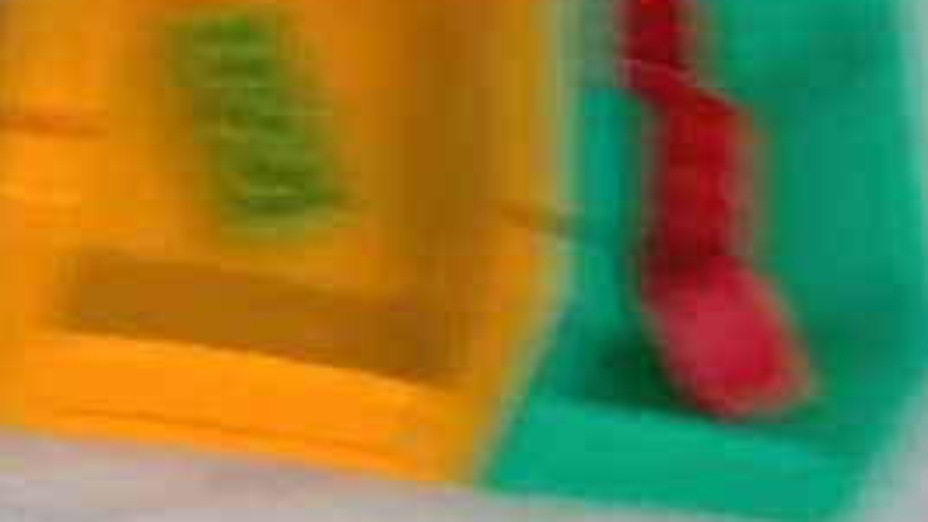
Would a 2 centimeters slot accommodate the studs-up lime brick at 253,110 widthwise? Return a boolean. false
What's the physical length of the studs-up lime brick at 253,110? 6.7 centimeters
Compute the depth of the studs-up lime brick at 253,110 in camera coordinates. 37.9 centimeters
